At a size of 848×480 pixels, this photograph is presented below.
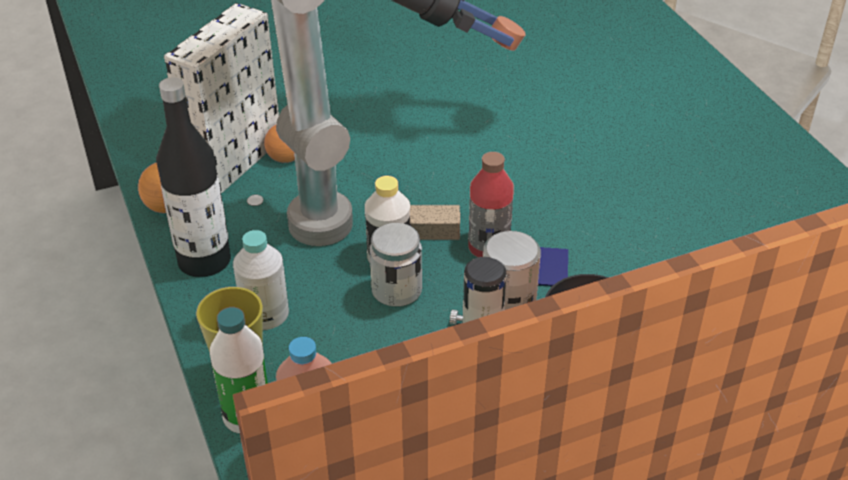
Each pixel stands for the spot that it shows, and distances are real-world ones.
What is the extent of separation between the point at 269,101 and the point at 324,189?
239mm

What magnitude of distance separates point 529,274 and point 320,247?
336 mm

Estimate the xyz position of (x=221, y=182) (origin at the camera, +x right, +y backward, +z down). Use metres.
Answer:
(-0.307, -1.706, -0.087)

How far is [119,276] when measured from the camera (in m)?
2.687

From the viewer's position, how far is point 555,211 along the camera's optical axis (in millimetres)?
1682

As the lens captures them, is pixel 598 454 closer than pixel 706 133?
Yes

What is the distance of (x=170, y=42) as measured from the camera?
79.80 inches

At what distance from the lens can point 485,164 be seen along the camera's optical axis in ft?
4.964

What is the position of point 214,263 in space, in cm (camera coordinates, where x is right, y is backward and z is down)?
(-29.3, -157.2, 3.3)

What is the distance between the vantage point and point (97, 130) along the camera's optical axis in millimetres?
2807

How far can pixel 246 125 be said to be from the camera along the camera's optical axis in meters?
1.711

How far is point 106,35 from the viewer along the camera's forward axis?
2045 millimetres

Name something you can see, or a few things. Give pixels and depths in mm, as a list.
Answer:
- bottle [235, 362]: 1295 mm
- box [229, 87]: 1638 mm

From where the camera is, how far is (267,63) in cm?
170.2

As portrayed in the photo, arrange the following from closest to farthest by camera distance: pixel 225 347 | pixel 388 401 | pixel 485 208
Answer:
pixel 388 401, pixel 225 347, pixel 485 208

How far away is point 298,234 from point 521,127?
1.439ft

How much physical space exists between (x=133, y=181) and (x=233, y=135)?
0.182 metres

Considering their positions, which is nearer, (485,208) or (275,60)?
(485,208)
